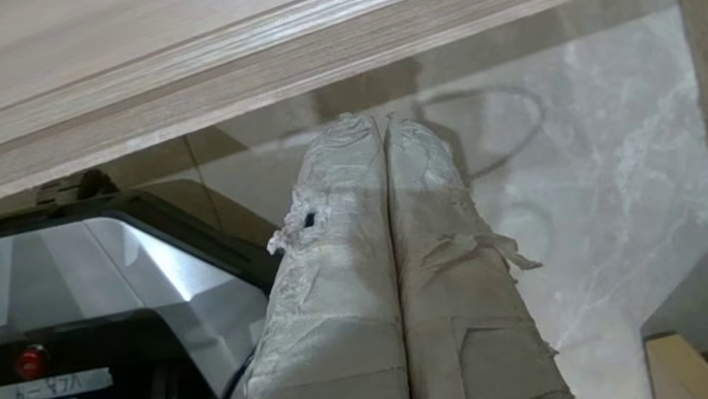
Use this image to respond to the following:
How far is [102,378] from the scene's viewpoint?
60.6 centimetres

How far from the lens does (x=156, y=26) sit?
48.7cm

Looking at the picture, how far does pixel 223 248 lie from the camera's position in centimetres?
60.1

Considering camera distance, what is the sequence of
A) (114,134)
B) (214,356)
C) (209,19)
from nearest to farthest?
(114,134) → (209,19) → (214,356)

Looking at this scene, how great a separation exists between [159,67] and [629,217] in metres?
0.634

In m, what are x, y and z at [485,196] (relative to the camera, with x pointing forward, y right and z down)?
(0.802, 0.156, -0.004)

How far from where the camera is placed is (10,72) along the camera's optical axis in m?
0.494

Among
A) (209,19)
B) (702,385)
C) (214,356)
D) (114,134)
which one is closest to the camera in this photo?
(114,134)

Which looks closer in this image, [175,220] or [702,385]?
[175,220]

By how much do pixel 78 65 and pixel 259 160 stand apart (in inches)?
12.08

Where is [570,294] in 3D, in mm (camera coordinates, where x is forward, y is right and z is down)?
(847, 270, 118)

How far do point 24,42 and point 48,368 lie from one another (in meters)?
0.292

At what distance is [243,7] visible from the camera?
0.484 metres

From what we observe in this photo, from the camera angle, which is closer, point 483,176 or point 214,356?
point 214,356

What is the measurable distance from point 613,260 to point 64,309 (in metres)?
0.631

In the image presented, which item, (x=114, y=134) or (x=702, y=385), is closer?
(x=114, y=134)

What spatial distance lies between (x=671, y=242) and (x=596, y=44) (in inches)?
10.52

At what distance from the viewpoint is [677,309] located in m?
0.856

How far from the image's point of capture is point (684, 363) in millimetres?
795

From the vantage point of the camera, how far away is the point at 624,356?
2.870 ft

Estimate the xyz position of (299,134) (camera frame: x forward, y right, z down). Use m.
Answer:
(0.773, -0.065, -0.076)

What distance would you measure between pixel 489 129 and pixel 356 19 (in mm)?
444

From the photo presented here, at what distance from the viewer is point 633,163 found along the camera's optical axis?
0.793 metres
